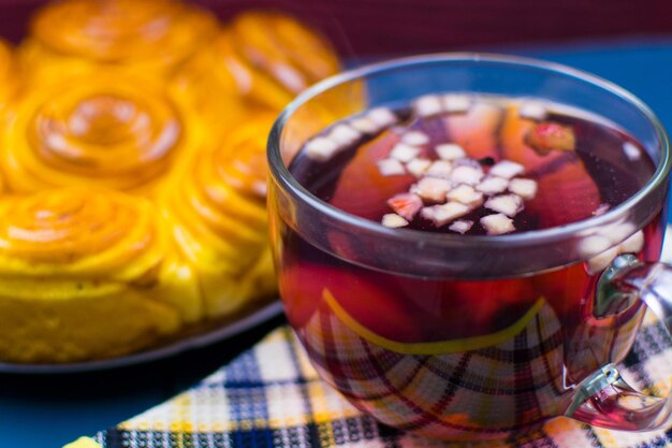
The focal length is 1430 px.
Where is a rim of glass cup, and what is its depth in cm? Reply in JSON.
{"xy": [470, 240], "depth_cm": 29.8}
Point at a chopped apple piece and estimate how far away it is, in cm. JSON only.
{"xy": [444, 213], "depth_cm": 32.3}
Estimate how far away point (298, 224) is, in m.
0.323
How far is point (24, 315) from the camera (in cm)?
37.8
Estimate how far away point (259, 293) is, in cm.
39.7
